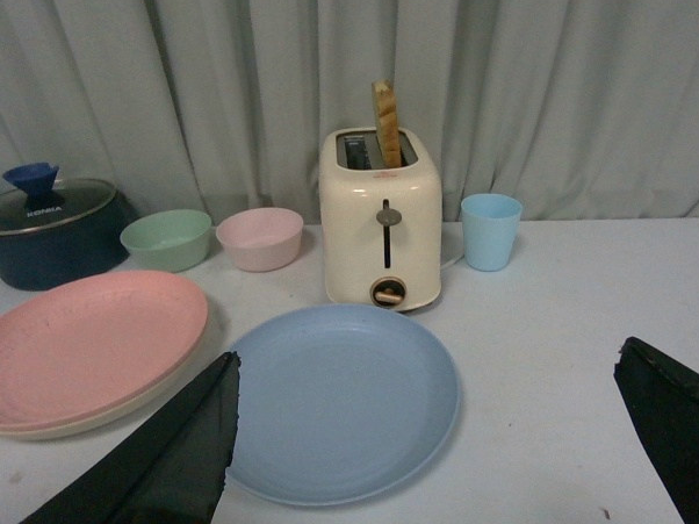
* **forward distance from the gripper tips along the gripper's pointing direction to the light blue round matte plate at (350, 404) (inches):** 8.4
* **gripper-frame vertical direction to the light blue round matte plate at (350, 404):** down
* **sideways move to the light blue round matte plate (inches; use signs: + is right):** -1.1
